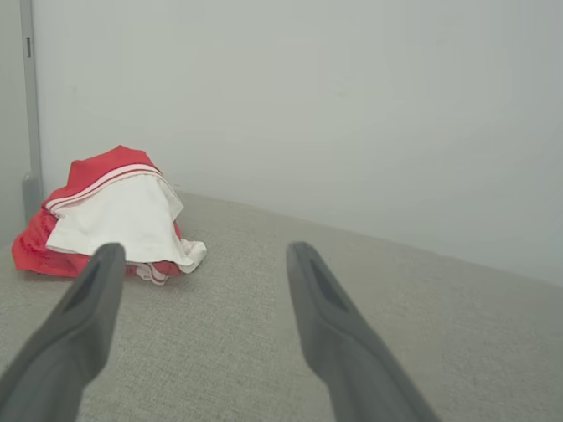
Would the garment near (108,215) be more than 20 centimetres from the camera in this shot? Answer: yes
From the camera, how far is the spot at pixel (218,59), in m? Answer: 0.685 metres
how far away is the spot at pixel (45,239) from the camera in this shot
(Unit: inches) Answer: 13.5 inches
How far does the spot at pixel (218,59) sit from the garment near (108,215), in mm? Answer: 424 millimetres
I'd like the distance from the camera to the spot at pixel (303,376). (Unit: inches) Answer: 11.3 inches
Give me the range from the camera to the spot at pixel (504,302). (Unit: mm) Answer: 434 millimetres
